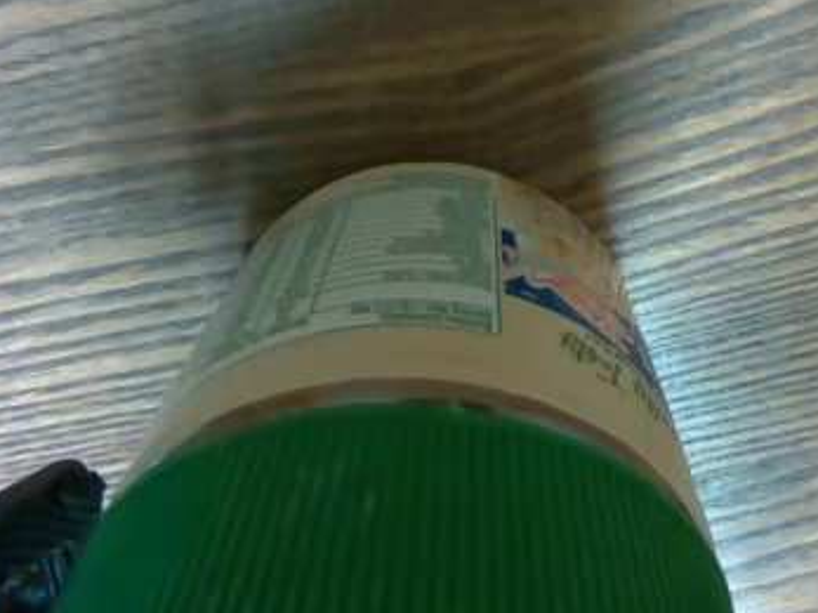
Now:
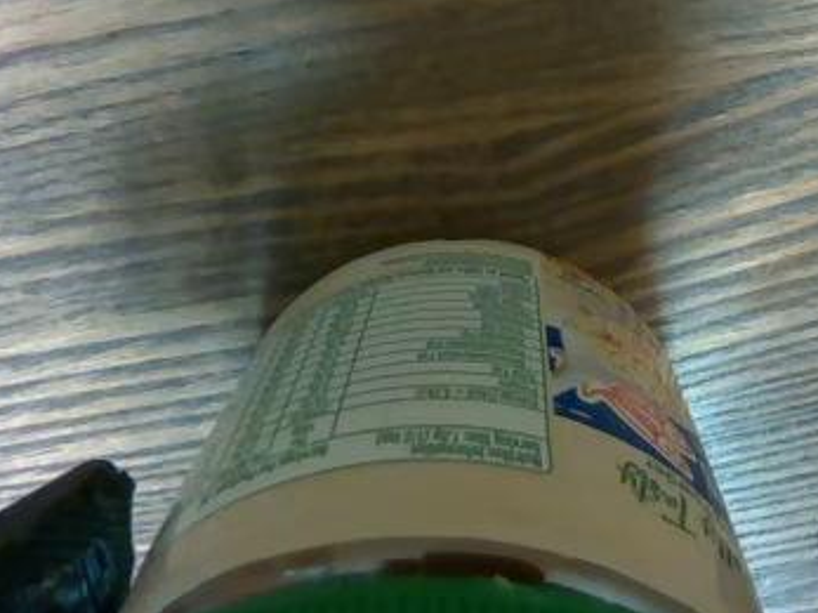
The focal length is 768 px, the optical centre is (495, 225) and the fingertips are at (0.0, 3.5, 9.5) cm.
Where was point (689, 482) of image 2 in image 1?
[624, 355]
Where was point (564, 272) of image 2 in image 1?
[520, 189]
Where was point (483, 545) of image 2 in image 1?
[437, 387]
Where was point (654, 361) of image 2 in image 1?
[602, 269]
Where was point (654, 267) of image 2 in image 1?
[605, 189]
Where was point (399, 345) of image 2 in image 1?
[369, 243]
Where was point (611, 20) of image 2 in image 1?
out of view
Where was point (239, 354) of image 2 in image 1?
[223, 277]
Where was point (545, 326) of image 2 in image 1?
[500, 229]
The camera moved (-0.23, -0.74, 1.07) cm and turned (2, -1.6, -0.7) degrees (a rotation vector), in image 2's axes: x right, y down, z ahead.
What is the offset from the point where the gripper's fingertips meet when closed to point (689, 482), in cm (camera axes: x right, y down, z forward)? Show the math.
Same point in image 1: (624, 355)
Lens distortion: small
With the camera's turn undone = (624, 355) rotated by (-2, 1.6, 0.7) degrees = (645, 385)
Disparity in y = 385 - 482 = -97 px
Pixels from centre = 385 - 225 = 160 px
Depth = (focal length * move down - pixels from centre * move ahead) / disparity = (768 * (-0.74) - 160 * 1.07) / (-97) = (-568.32 - 171.2) / (-97) = -739.52 / (-97) = 7.6 cm
Right of the camera = (x - centre x) * depth / focal length = (689 - 495) * 7.6 / 768 = 1.9 cm
Down from the camera = (y - centre y) * depth / focal length = (482 - 225) * 7.6 / 768 = 2.5 cm
Offset = (right, down, depth) - fingertips = (1.9, 2.5, 7.6) - (0.0, 3.5, 9.5) = (1.9, -1.0, -1.9) cm
Between the fingers? maybe
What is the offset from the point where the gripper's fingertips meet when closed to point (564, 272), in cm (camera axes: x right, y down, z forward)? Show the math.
Same point in image 1: (520, 189)
Lens distortion: small
With the camera's turn undone = (520, 189) rotated by (-2, 1.6, 0.7) degrees = (542, 216)
Disparity in y = 216 - 272 = -56 px
Pixels from centre = 216 - 225 = -9 px
Depth = (focal length * move down - pixels from centre * move ahead) / disparity = (768 * (-0.74) - (-9) * 1.07) / (-56) = (-568.32 - (-9.63)) / (-56) = -558.69 / (-56) = 10.0 cm
Right of the camera = (x - centre x) * depth / focal length = (564 - 495) * 10.0 / 768 = 0.9 cm
Down from the camera = (y - centre y) * depth / focal length = (272 - 225) * 10.0 / 768 = 0.6 cm
Offset = (right, down, depth) - fingertips = (0.9, 0.6, 10.0) - (0.0, 3.5, 9.5) = (0.9, -2.9, 0.5) cm
Between the fingers? no
